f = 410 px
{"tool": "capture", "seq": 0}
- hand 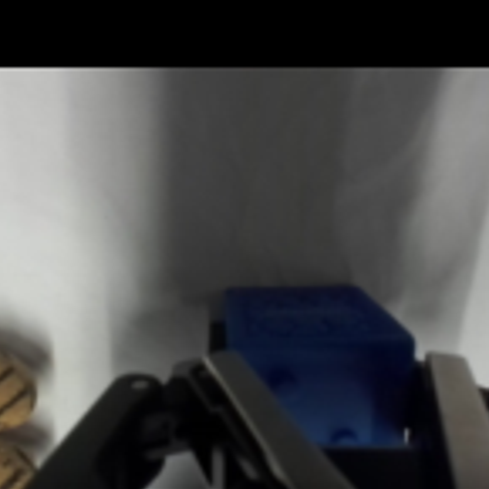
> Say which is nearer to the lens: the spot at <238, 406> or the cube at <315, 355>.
The spot at <238, 406>.
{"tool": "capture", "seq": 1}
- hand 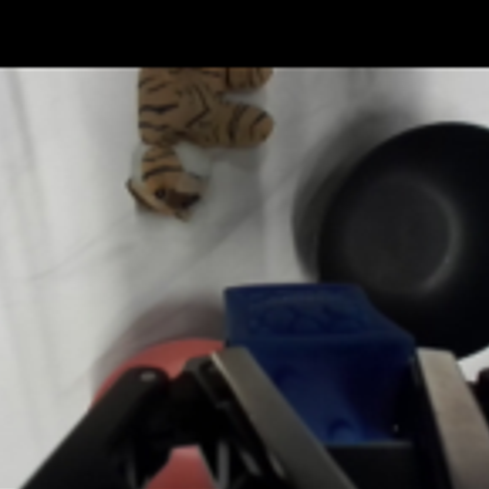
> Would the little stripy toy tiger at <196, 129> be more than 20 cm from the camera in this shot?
Yes.
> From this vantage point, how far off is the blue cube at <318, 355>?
About 11.8 cm.
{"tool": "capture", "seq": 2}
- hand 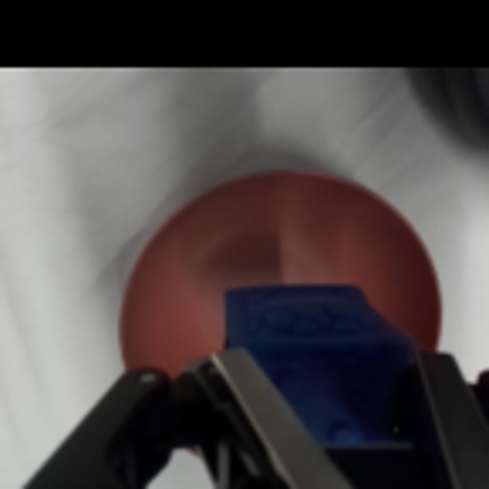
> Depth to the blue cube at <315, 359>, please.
About 11.8 cm.
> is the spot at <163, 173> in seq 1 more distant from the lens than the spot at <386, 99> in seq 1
No.
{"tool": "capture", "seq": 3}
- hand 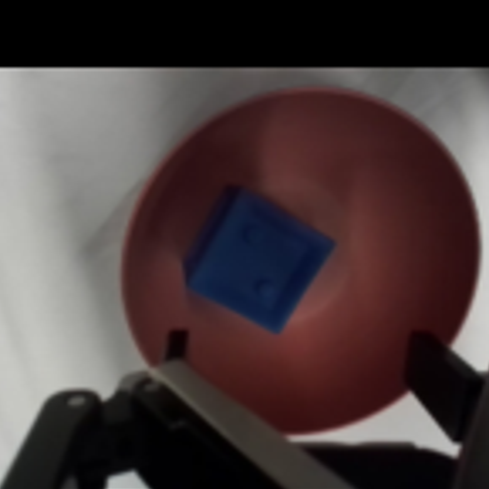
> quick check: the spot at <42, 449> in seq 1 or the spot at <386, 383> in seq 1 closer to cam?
The spot at <386, 383> in seq 1.
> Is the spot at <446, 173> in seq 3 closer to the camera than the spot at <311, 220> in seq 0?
No.
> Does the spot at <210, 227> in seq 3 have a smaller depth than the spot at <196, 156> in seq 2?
Yes.
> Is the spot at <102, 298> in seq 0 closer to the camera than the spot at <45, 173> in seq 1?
Yes.
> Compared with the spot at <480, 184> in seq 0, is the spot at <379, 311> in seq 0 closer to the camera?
Yes.
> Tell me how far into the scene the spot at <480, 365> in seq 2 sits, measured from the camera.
About 30.4 cm.
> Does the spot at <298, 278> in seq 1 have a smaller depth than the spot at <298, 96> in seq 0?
No.
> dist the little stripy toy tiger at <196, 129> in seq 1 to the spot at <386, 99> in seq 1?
About 15.6 cm.
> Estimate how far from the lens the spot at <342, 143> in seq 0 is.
About 16.0 cm.
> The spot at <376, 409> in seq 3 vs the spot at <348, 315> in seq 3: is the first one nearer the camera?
Yes.
